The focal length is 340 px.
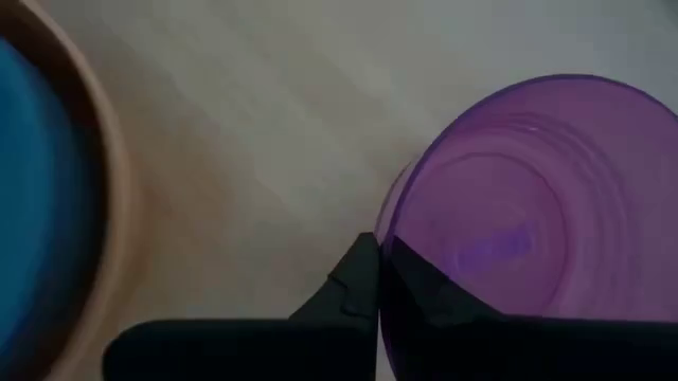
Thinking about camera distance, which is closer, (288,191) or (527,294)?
(527,294)

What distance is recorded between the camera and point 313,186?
0.18 metres

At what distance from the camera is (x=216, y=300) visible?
166 millimetres

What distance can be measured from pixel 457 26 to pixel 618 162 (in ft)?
0.36

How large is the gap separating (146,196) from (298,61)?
0.338 feet

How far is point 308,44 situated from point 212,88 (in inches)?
2.19

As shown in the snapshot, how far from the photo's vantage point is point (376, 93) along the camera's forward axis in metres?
0.18

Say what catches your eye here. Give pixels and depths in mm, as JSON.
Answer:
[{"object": "purple bowl", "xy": [530, 213], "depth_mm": 143}]

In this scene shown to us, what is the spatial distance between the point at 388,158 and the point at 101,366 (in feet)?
0.56

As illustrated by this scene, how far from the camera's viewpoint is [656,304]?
0.418 ft

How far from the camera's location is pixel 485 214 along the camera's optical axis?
142mm

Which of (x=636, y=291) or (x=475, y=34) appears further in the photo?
(x=475, y=34)

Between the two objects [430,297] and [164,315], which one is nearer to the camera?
[430,297]

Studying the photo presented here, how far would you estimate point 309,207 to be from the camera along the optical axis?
0.574 ft

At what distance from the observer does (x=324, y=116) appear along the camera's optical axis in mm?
181

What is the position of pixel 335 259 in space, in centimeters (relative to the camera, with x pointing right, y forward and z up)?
(-0.3, 17.3, -3.4)

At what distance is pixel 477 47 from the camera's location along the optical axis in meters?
0.19

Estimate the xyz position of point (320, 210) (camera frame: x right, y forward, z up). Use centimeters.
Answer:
(-1.1, 17.5, -0.9)
